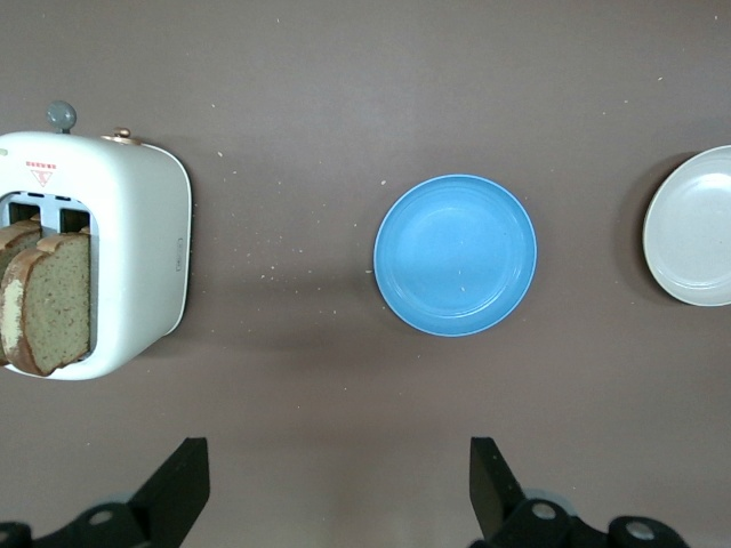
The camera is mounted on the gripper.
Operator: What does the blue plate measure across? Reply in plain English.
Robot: My estimate is 201 mm.
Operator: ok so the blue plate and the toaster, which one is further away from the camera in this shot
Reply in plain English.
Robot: Probably the blue plate.
